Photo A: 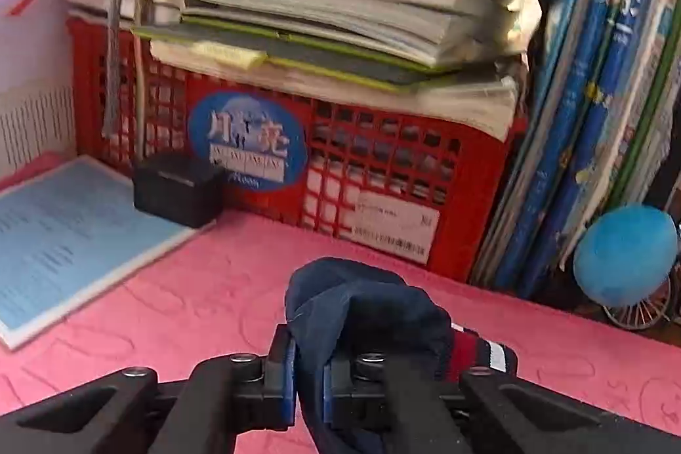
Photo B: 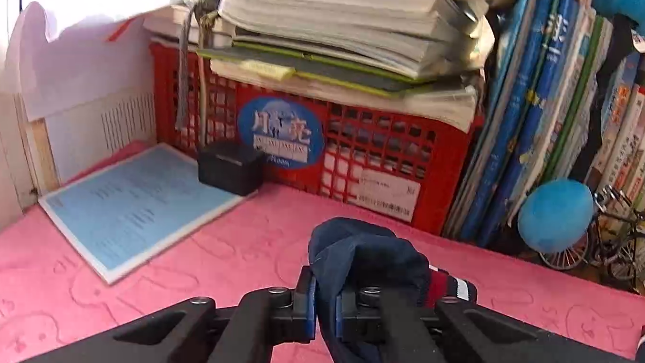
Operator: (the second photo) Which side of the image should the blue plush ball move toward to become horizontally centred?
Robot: Left.
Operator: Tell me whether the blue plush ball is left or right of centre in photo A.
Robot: Right.
